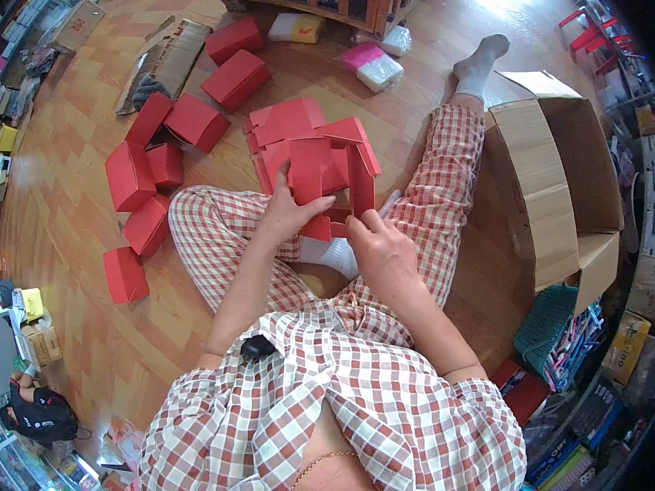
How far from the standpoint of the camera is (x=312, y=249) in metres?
0.51

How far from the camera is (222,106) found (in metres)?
0.55

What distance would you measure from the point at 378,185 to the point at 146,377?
3.125 ft

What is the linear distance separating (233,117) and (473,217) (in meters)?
0.69

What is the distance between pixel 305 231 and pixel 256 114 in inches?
14.45

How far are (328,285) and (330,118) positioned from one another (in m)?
0.40

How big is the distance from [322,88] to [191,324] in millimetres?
724

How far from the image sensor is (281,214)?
33.9 cm

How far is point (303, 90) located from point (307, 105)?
56 millimetres

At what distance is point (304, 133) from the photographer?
0.54 metres

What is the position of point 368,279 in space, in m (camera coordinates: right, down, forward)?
(0.049, 0.040, 0.300)

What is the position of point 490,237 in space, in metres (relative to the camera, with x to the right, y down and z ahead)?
(0.440, -0.023, 0.572)

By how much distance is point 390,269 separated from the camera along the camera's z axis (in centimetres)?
28.4

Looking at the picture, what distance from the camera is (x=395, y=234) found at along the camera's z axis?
292mm

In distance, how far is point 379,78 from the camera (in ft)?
1.65

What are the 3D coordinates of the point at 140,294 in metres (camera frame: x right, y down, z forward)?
(-0.566, 0.151, 0.601)

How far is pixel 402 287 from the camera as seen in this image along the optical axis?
0.950 feet

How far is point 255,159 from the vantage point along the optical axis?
1.842 ft
